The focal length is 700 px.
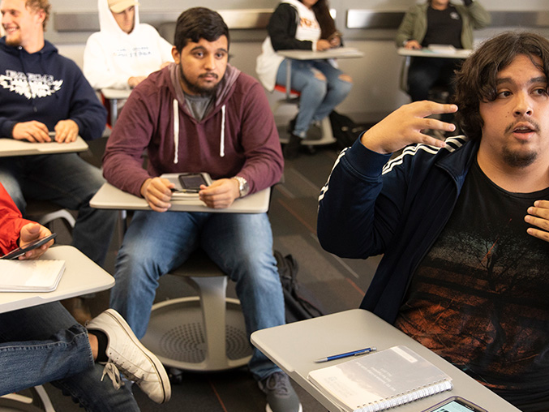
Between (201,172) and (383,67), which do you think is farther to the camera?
(383,67)

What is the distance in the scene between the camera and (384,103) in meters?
6.39

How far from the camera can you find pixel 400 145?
1.32 m

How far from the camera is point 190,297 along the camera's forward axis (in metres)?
2.85

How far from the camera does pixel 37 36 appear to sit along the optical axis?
9.76ft

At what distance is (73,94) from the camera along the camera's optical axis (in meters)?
3.03

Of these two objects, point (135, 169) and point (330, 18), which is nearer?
point (135, 169)

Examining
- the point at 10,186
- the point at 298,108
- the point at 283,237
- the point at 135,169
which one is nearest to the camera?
the point at 135,169

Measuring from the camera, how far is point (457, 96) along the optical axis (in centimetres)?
156

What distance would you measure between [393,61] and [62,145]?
13.7 ft

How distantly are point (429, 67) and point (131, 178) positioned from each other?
3.88 m

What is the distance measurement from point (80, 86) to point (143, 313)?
4.24 feet

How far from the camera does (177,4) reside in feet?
17.6

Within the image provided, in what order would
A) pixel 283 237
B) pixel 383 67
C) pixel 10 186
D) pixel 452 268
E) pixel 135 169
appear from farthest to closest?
1. pixel 383 67
2. pixel 283 237
3. pixel 10 186
4. pixel 135 169
5. pixel 452 268

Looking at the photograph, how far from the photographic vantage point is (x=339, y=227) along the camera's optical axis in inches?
58.4

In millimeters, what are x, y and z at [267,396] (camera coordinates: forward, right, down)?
(2238, -24, 612)

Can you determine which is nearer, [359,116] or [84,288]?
[84,288]

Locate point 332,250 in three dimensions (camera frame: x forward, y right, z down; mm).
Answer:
(1549, 127, 98)

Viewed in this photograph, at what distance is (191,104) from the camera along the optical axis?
2341 millimetres

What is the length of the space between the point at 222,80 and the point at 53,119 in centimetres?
100

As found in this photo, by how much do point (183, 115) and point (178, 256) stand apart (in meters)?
0.47

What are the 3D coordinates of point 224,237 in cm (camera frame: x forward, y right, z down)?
(225, -16, 10)

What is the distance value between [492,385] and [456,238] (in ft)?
1.01
